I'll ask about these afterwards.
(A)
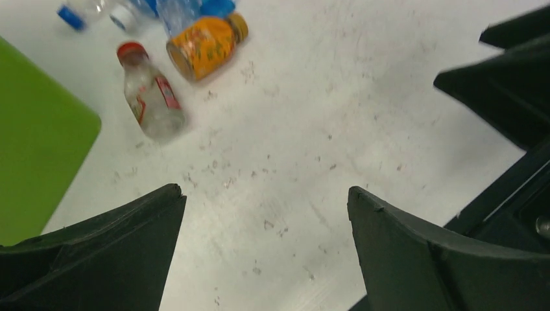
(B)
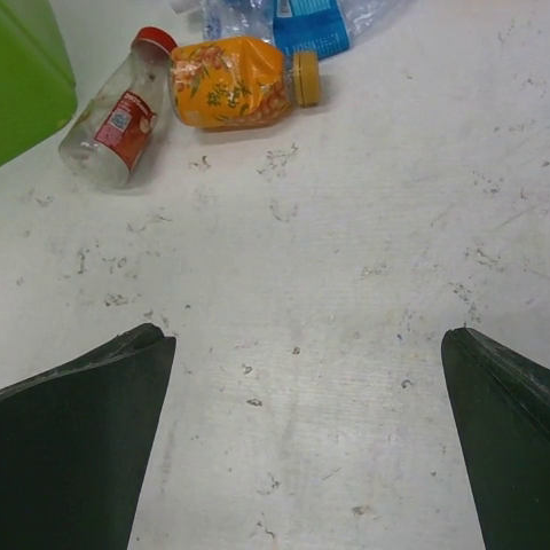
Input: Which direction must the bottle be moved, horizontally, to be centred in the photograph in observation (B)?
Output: Right.
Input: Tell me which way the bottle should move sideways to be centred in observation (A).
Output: Right.
